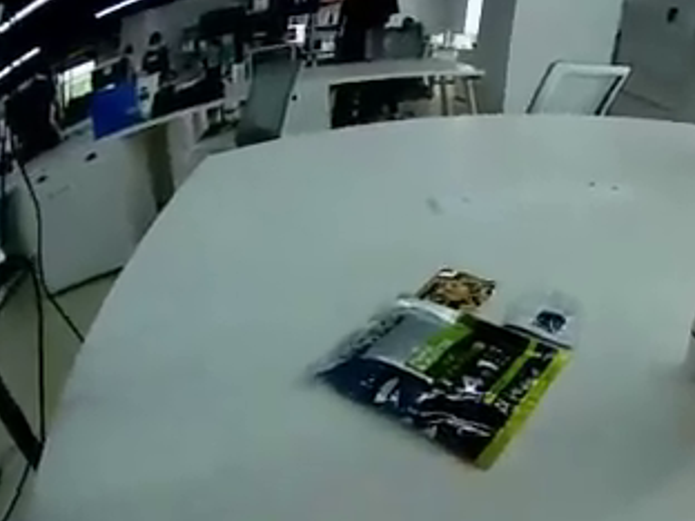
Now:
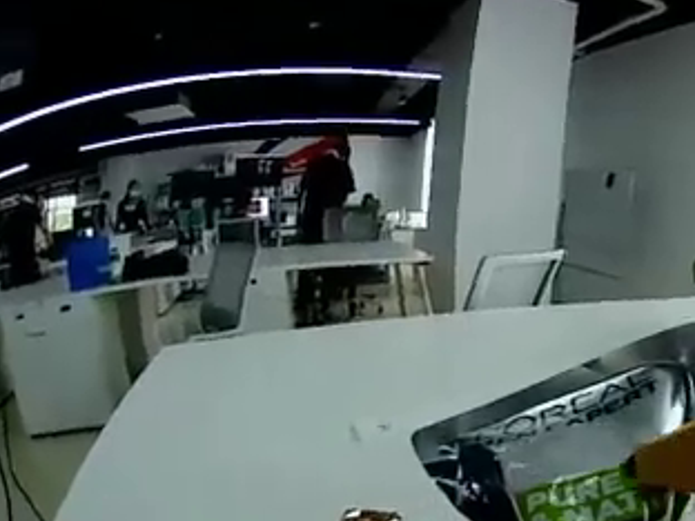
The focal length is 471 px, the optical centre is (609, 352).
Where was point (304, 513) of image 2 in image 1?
[383, 276]
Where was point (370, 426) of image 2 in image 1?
[452, 199]
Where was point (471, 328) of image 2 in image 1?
[538, 128]
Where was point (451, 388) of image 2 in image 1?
[527, 174]
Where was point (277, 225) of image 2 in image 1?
[312, 52]
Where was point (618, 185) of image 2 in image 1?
[679, 21]
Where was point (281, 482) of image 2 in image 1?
[355, 250]
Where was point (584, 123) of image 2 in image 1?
out of view
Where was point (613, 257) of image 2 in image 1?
[668, 89]
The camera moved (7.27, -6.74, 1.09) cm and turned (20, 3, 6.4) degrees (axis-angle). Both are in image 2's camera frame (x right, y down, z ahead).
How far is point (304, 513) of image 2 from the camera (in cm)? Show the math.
Same point in image 1: (383, 276)
Lens distortion: too large to triangulate
Depth ≈ 37.7 cm
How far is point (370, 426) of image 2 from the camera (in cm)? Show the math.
Same point in image 1: (452, 199)
Lens distortion: too large to triangulate
Depth ≈ 56.9 cm
